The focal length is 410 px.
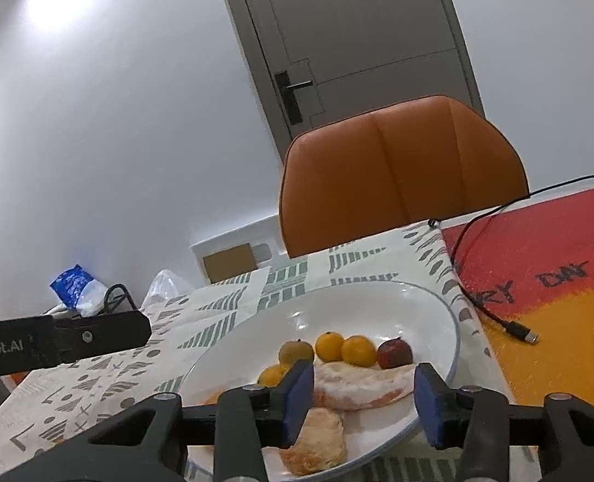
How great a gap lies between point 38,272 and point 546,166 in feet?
8.42

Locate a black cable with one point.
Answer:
(501, 319)

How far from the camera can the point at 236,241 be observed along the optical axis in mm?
1852

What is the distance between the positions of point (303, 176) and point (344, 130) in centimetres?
14.1

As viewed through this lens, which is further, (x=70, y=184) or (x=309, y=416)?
(x=70, y=184)

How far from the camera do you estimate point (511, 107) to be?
4.173 ft

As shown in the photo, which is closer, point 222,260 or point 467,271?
point 467,271

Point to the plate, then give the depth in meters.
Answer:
[421, 316], 0.278 meters

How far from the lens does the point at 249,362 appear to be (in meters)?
0.33

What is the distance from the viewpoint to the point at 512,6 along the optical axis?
960 millimetres

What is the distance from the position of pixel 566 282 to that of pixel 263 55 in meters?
1.61

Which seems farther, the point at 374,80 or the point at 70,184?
the point at 70,184

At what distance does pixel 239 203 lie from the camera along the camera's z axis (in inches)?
72.29

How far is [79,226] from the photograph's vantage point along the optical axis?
1.96 meters

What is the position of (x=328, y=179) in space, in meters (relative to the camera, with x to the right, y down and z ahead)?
(0.059, -0.119, 0.780)

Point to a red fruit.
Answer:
[395, 353]

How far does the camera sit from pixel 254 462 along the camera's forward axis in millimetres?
63

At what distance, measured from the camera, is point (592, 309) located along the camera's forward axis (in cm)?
25.0

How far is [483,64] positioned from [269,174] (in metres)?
1.01

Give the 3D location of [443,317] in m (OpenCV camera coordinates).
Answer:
(0.096, 0.050, 0.254)
